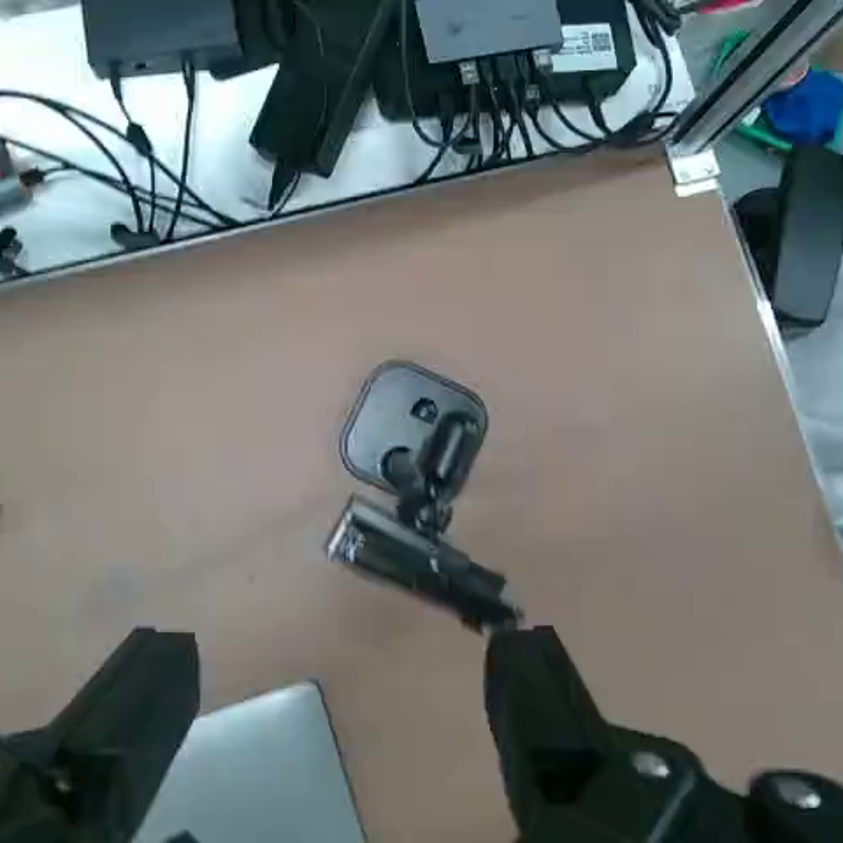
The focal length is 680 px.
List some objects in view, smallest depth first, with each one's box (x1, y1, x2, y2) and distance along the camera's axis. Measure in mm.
1. silver laptop: [133, 683, 365, 843]; 604 mm
2. black power adapter: [249, 0, 397, 204]; 648 mm
3. black cable: [111, 61, 156, 234]; 672 mm
4. black power adapter: [374, 0, 636, 121]; 694 mm
5. black cable: [478, 61, 513, 163]; 696 mm
6. black cable: [585, 0, 674, 149]; 712 mm

